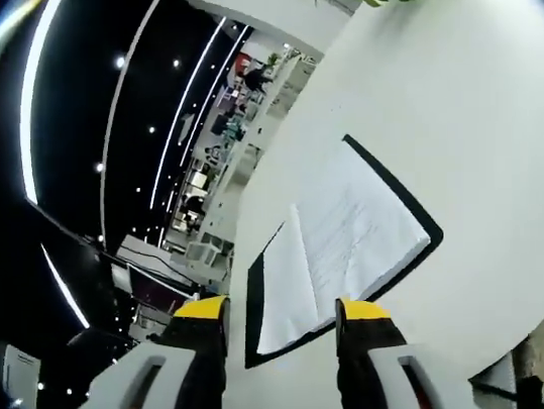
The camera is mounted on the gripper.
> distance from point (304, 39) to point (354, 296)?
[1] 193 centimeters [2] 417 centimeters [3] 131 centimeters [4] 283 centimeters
[4] 283 centimeters
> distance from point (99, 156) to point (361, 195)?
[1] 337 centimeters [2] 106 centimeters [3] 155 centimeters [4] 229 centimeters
[1] 337 centimeters
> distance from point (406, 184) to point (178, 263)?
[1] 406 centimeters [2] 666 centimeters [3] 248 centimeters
[1] 406 centimeters
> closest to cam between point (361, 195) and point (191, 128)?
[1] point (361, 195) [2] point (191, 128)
[1] point (361, 195)
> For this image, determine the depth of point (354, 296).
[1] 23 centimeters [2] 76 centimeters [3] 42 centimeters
[1] 23 centimeters
